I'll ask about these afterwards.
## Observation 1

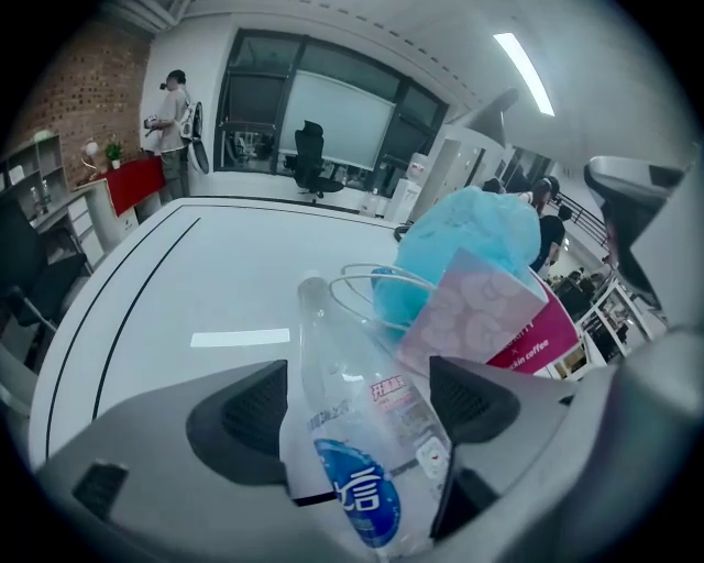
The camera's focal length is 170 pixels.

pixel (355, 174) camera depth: 2.58 metres.
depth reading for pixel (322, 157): 2.23 metres.
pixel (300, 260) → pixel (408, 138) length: 3.43 metres.
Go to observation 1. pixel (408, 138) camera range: 2.33 metres.
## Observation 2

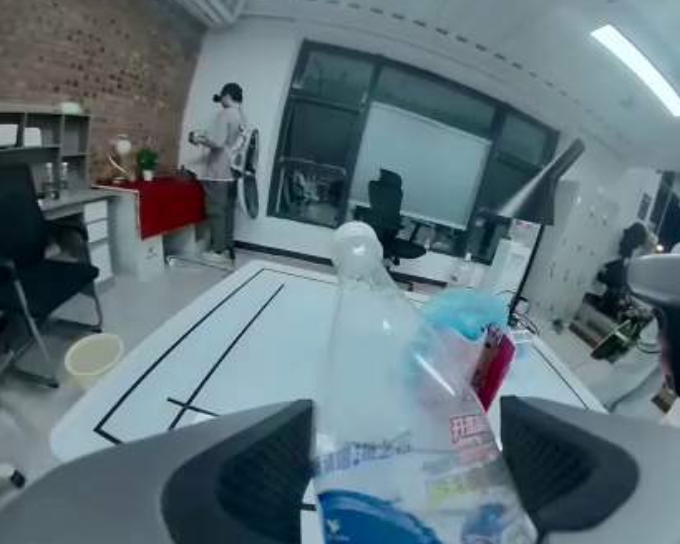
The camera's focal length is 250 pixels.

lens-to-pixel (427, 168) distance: 2.84 metres.
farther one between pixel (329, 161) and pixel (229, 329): Pixel (329, 161).
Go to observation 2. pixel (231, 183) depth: 2.35 metres.
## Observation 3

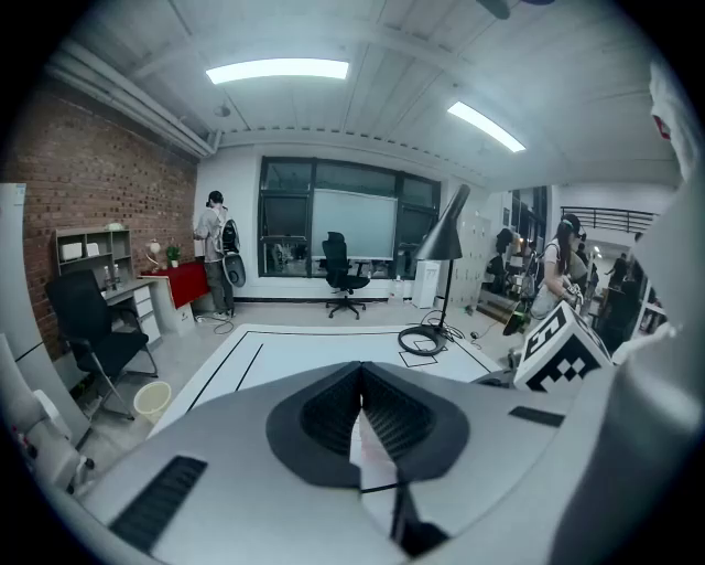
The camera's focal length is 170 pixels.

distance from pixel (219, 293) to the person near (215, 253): 0.54 metres.
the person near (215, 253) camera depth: 1.65 metres.
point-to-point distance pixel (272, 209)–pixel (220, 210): 1.04 metres.
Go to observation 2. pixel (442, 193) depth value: 2.91 metres.
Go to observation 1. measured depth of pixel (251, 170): 2.00 metres.
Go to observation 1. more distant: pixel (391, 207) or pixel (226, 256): Pixel (391, 207).
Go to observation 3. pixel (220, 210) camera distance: 1.66 metres.
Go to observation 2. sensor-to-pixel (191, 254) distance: 2.58 metres.
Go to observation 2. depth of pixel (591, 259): 2.23 metres.
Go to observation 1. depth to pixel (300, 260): 0.22 metres.
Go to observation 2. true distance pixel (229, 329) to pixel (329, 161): 2.88 metres.
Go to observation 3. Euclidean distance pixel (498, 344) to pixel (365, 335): 2.30 metres.
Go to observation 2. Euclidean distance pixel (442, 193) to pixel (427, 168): 0.37 metres.
